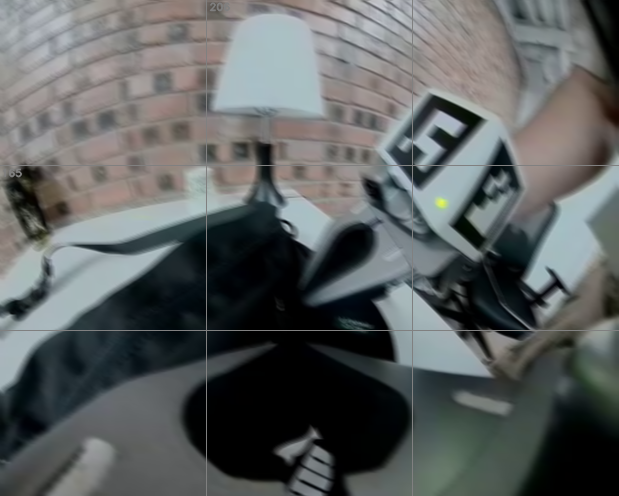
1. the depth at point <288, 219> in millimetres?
359
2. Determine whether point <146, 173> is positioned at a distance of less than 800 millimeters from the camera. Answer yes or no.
yes
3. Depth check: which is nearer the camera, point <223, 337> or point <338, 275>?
point <223, 337>
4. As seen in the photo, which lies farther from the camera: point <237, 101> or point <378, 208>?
point <237, 101>
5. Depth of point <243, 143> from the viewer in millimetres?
405
